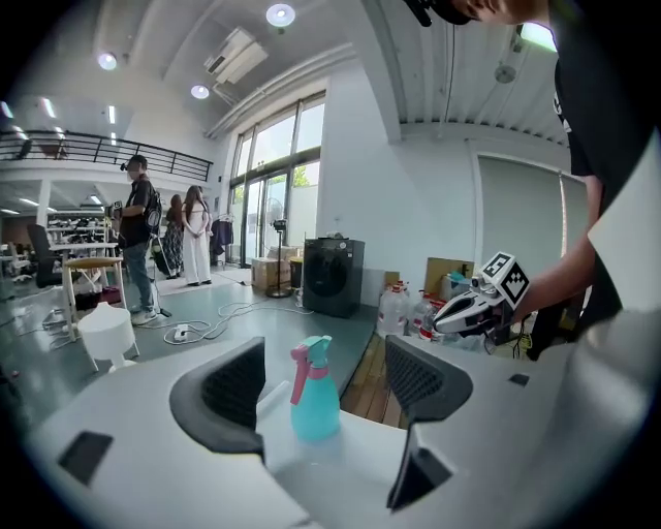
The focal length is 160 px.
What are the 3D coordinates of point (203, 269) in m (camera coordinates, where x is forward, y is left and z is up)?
(2.336, 2.227, -0.119)

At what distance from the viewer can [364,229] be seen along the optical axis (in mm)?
2328

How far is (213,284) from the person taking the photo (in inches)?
97.04

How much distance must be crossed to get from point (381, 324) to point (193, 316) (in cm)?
201.1

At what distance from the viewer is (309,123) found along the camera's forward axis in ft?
9.795

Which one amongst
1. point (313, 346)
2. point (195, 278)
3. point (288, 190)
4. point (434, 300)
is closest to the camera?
point (313, 346)

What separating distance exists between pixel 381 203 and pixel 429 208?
2.224ft

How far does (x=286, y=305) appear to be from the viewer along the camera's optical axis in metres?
2.013

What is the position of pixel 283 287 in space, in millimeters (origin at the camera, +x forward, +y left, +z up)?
(2639, 809, -439)

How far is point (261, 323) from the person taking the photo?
1.471 meters

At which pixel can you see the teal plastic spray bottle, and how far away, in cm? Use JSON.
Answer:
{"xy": [314, 395], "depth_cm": 17.8}

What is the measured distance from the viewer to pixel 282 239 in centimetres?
339.9

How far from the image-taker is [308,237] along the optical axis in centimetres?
317.4

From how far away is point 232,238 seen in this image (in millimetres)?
4115

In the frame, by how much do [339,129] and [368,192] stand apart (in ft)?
4.650

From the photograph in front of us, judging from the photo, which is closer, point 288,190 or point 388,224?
point 388,224

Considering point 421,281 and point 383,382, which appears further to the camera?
point 421,281

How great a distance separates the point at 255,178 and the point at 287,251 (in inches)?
103.68
